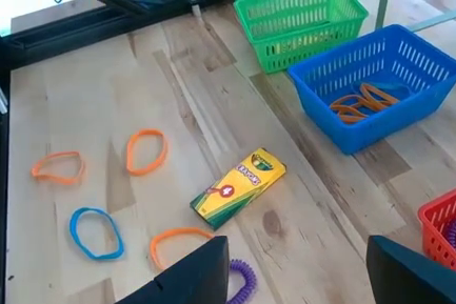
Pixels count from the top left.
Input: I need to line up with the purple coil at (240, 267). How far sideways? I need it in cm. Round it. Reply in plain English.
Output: Lining my fingers up with the purple coil at (240, 267) takes a sideways move of 4 centimetres to the left.
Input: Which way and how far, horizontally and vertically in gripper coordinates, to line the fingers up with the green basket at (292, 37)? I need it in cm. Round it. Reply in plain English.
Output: The sideways and vertical offset from the gripper's axis to the green basket at (292, 37) is 1 centimetre to the right and 8 centimetres up.
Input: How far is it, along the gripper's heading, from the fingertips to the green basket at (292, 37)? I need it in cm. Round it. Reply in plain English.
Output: Moving straight along its axis, the tool tip reaches the level of the green basket at (292, 37) after 36 centimetres.
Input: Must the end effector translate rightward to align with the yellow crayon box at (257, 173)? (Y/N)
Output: N
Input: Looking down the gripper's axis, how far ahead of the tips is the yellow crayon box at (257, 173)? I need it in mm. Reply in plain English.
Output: Along where the gripper points, the separation between its tips and the yellow crayon box at (257, 173) is 235 millimetres.
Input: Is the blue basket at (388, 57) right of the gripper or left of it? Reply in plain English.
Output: Compared with the jaws, the blue basket at (388, 57) is off to the right.
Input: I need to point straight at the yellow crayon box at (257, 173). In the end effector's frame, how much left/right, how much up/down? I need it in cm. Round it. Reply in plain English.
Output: The sideways and vertical offset from the gripper's axis to the yellow crayon box at (257, 173) is 3 centimetres to the left and 5 centimetres down.
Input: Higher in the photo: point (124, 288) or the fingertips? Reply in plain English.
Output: In the photo, the fingertips appear higher than point (124, 288).
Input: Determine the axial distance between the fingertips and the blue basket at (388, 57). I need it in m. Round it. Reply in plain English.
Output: In the gripper's forward direction, the gap from the tips to the blue basket at (388, 57) measures 0.35 metres.
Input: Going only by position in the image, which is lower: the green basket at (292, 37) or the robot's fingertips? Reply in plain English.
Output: In the image, the robot's fingertips appear lower than the green basket at (292, 37).
